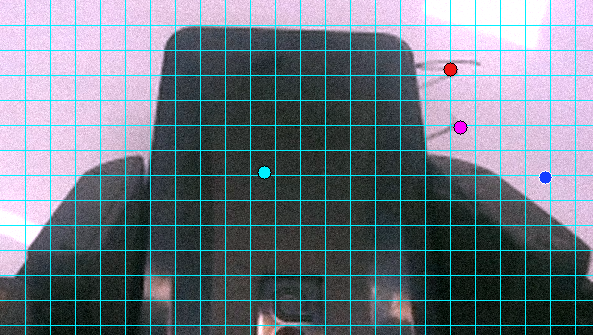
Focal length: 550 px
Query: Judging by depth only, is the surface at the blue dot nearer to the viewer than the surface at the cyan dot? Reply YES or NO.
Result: NO.
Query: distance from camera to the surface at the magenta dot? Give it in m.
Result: About 0.142m.
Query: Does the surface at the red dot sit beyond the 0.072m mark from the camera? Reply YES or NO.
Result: YES.
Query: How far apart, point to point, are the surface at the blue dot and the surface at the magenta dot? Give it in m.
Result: About 0.023m.
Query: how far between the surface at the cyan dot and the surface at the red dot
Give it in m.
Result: About 0.081m.
